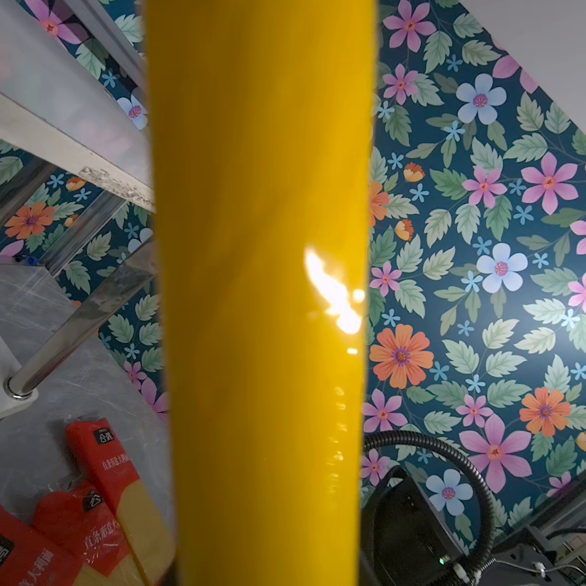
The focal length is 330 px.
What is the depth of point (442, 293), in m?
0.637
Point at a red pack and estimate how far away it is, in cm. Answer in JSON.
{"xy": [74, 517], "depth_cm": 7.2}
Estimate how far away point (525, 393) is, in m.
0.624
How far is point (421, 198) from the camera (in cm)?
63.5
